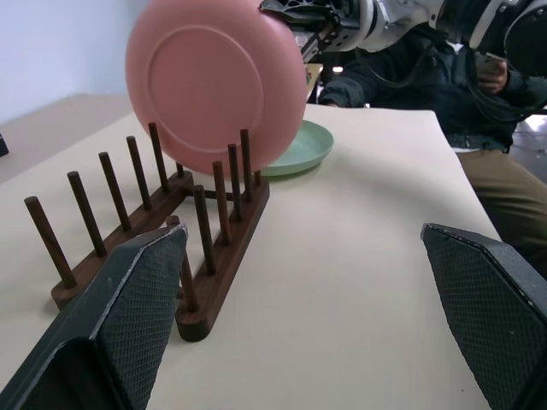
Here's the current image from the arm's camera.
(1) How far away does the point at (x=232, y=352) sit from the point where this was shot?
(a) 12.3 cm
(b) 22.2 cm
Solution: b
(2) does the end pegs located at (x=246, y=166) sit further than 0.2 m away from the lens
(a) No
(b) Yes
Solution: b
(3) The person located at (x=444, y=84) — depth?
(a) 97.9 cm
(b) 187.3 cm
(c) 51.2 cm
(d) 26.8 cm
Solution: a
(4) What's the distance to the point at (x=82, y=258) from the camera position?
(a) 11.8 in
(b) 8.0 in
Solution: a
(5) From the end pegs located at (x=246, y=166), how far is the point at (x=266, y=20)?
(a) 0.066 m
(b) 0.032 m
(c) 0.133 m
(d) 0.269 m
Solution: c
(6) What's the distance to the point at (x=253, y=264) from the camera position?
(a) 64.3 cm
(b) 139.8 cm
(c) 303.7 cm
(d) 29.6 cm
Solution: d
